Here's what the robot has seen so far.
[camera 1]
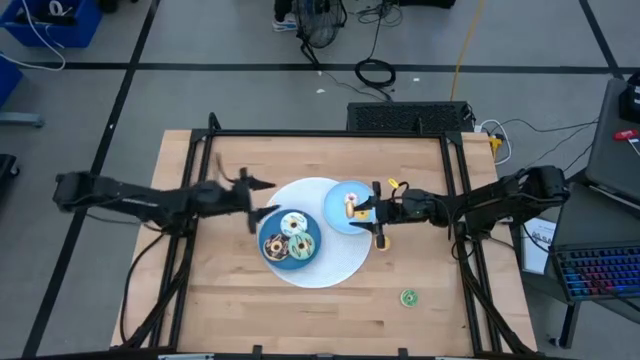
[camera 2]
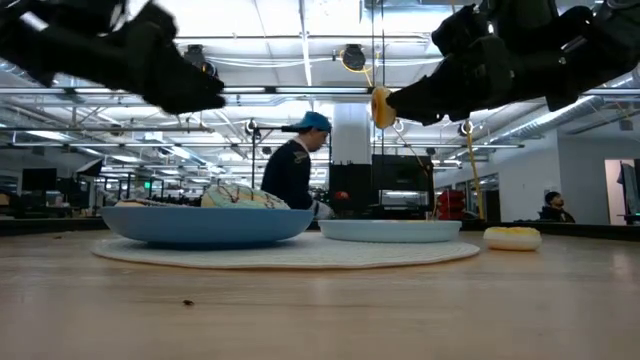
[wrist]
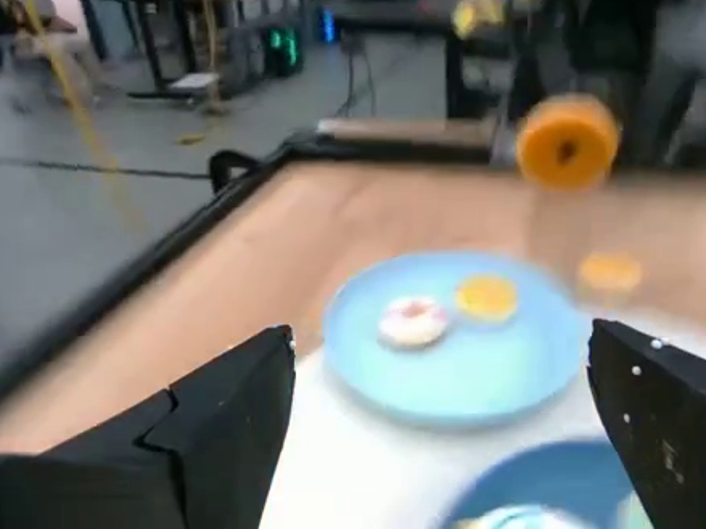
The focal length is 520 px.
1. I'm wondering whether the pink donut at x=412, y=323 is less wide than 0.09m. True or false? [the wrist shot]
True.
